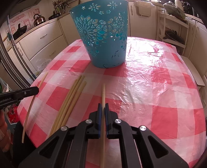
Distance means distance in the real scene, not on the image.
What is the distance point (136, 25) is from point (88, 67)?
100.0cm

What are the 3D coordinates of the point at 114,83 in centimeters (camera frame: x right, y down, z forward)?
(2.3, -0.8, 16.2)

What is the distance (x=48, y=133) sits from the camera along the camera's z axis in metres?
0.105

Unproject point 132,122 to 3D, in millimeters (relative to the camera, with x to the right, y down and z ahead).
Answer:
(43, 53, 106)

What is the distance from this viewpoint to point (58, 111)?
0.136 meters

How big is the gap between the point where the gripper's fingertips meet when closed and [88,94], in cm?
4.6

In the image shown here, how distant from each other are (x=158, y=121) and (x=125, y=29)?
18.2 cm

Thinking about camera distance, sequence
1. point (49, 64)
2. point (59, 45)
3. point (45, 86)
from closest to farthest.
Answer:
point (45, 86), point (49, 64), point (59, 45)

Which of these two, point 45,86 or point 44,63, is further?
point 44,63

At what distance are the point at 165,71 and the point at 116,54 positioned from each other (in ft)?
0.437

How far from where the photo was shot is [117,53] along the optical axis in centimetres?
16.4

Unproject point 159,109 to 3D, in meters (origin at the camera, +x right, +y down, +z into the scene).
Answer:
(0.094, 0.038, 0.107)

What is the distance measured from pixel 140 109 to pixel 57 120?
0.497ft

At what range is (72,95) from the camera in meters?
0.157

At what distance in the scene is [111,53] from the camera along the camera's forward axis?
159mm

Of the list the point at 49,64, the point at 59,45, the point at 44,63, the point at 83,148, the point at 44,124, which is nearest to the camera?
the point at 83,148

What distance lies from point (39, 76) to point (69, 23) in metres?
1.211

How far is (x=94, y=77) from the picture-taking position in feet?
0.599

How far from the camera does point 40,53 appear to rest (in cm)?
78.3

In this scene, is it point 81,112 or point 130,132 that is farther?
point 81,112

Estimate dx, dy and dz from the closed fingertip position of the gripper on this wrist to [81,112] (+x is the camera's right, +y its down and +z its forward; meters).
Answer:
(-0.039, 0.009, 0.002)

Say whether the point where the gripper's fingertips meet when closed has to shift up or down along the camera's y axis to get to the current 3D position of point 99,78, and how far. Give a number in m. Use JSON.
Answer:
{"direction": "up", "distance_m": 0.055}

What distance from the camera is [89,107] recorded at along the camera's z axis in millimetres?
136

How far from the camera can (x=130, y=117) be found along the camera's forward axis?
11.1 cm

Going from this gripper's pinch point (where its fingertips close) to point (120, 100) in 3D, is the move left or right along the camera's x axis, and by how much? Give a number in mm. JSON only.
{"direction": "right", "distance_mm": 28}

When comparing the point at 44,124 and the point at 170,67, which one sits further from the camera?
the point at 170,67

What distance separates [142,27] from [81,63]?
3.318ft
